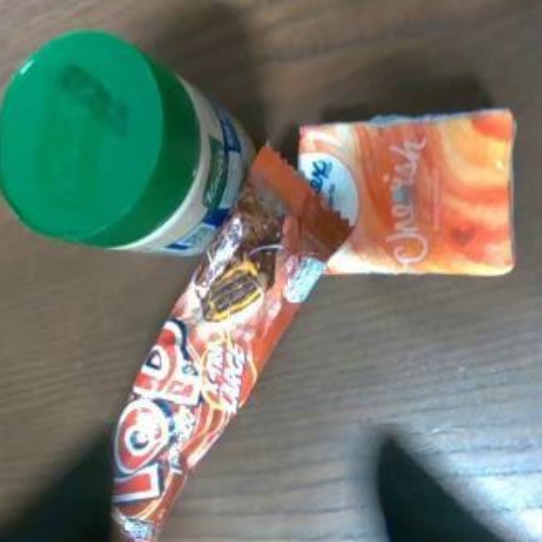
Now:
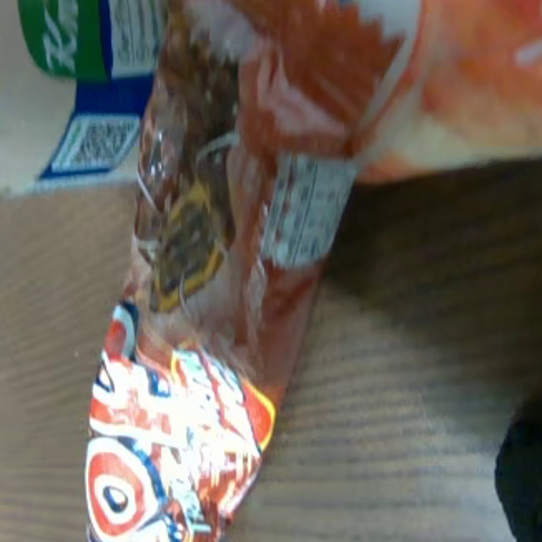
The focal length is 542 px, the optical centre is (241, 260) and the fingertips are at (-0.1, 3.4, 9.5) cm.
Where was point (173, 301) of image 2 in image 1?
[223, 316]
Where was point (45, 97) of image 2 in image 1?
[197, 213]
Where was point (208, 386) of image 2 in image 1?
[219, 368]
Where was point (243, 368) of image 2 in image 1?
[252, 353]
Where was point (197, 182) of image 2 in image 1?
[246, 261]
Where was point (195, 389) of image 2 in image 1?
[210, 370]
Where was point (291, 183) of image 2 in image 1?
[304, 268]
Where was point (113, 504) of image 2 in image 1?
[137, 444]
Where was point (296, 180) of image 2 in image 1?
[306, 267]
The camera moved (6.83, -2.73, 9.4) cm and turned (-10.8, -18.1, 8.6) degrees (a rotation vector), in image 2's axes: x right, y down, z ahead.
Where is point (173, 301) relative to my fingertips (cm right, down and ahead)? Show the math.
Same point in image 1: (223, 316)
Lens distortion: small
With the camera's turn undone = (223, 316) rotated by (10.8, 18.1, -8.6) degrees = (399, 202)
Parallax in x = 399 - 173 = 226 px
Pixels from centre = 399 - 241 = 158 px
Depth = (focal length · move right - pixels from centre · move ahead) / parallax = (542 · 6.83 - 158 · 9.4) / 226 = (3701.86 - 1485.2) / 226 = 2216.66 / 226 = 9.8 cm
Right of the camera = (x - centre x) · depth / focal length = (173 - 241) · 9.8 / 542 = -1.2 cm
Down from the camera = (y - centre y) · depth / focal length = (301 - 260) · 9.8 / 542 = 0.7 cm
From the fingertips = (right, down, depth) - fingertips = (-1.2, 0.7, 9.8) - (-0.1, 3.4, 9.5) = (-1.1, -2.7, 0.3) cm
If I closed now, would that point be between the fingertips? no
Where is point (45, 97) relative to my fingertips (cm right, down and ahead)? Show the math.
Same point in image 1: (197, 213)
Lens distortion: small
With the camera's turn undone = (197, 213) rotated by (10.8, 18.1, -8.6) degrees = (357, 98)
Parallax in x = 357 - 45 = 312 px
Pixels from centre = 357 - 241 = 116 px
Depth = (focal length · move right - pixels from centre · move ahead) / parallax = (542 · 6.83 - 116 · 9.4) / 312 = (3701.86 - 1090.4) / 312 = 2611.46 / 312 = 8.4 cm
Right of the camera = (x - centre x) · depth / focal length = (45 - 241) · 8.4 / 542 = -3.0 cm
Down from the camera = (y - centre y) · depth / focal length = (97 - 260) · 8.4 / 542 = -2.5 cm
From the fingertips = (right, down, depth) - fingertips = (-3.0, -2.5, 8.4) - (-0.1, 3.4, 9.5) = (-2.9, -5.9, -1.1) cm
If I closed now, would that point be between the fingertips? no
